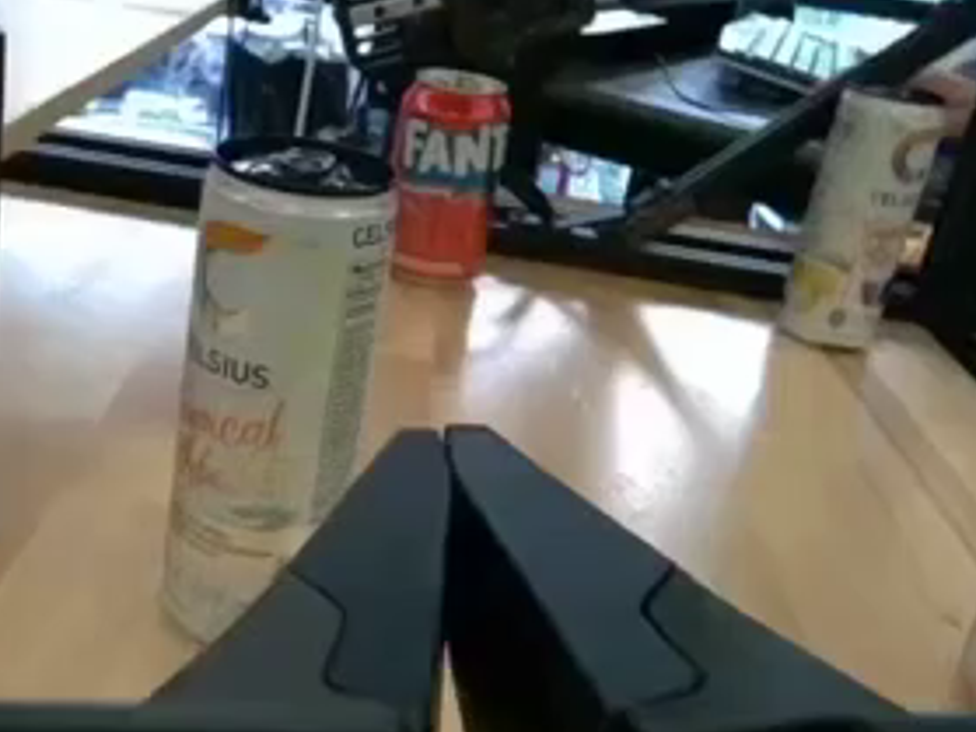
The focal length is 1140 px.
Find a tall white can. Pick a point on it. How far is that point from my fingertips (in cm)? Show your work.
Where the fingertips would meet: pixel (433, 473), depth ≈ 11.0 cm
Tall white can: pixel (299, 194), depth ≈ 30.5 cm
Forward = object depth − fingertip depth = 30.5 − 11.0 = 19.5 cm
Right of the fingertips ≈ -1.8 cm
Down from the fingertips ≈ -4.1 cm
Distance = √(forward² + right² + down²) = √(19.5² + (-1.8)² + (-4.1)²) = 20.0 cm
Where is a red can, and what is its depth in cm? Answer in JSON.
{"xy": [453, 120], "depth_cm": 65.3}
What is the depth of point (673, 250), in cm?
76.0
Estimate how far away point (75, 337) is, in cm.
55.6
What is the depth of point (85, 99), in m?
0.438
